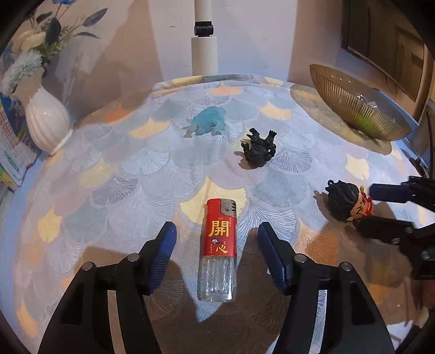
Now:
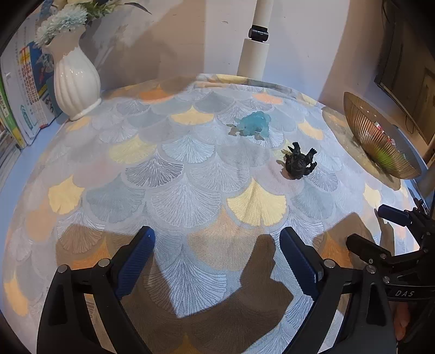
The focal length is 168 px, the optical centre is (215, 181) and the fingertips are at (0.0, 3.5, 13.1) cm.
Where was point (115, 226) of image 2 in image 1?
[88, 245]
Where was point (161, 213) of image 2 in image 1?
[121, 227]
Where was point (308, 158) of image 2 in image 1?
[267, 142]
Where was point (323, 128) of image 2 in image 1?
[291, 107]
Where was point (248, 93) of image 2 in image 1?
[204, 91]
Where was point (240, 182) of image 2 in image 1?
[193, 183]
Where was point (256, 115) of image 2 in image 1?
[206, 112]
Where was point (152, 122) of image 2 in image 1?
[114, 142]
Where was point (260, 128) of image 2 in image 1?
[214, 123]
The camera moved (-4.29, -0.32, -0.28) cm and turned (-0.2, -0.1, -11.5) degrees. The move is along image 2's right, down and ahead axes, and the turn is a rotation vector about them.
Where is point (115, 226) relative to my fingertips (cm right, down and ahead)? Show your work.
In image 1: (88, 245)
Lens distortion: too large to triangulate
Depth ≈ 11.2 cm
Right of the camera ≈ -8.0 cm
Down from the camera ≈ 3.5 cm
From the fingertips = (right, down, depth) − fingertips = (-8.0, 3.5, 11.2) − (0.0, 3.5, 13.1) = (-8.0, 0.0, -1.9) cm
Is that point where the fingertips would close? no
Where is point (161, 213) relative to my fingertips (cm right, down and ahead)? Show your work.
In image 1: (121, 227)
Lens distortion: too large to triangulate
Depth ≈ 12.5 cm
Right of the camera ≈ -4.3 cm
Down from the camera ≈ 2.4 cm
From the fingertips = (right, down, depth) − fingertips = (-4.3, 2.4, 12.5) − (0.0, 3.5, 13.1) = (-4.3, -1.1, -0.6) cm
Is that point where the fingertips would close? maybe
